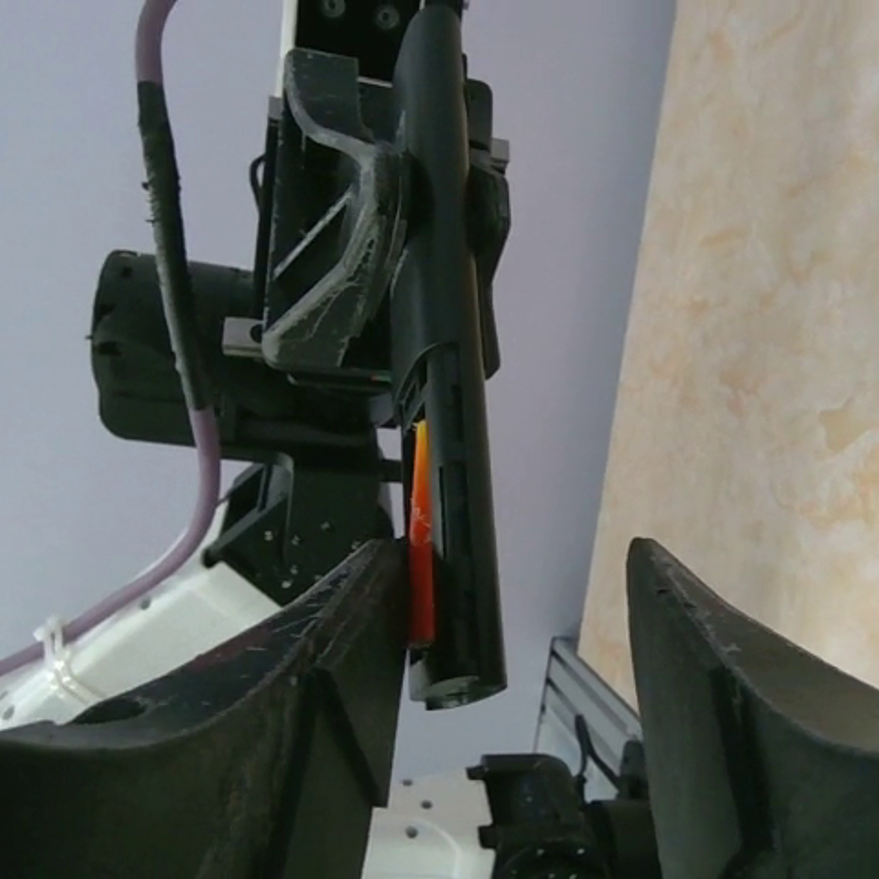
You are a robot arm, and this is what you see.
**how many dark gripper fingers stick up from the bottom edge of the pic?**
Two fingers.

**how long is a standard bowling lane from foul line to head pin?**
It's 60 feet, about 18.3 m.

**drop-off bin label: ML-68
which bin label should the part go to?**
It should go to the bin labelled ML-68.

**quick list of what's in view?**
Black and white robot arm parts, gripper fingers, a black tube with an orange strip, a purplish cable and a beige marbled surface.

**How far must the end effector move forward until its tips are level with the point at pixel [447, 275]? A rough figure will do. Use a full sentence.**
For the fingertips to be even with the point at pixel [447, 275], the arm must advance 4 cm.

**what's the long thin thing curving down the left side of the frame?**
It's a purplish cable with a black wrapped section.

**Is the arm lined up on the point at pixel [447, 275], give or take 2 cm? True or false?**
False

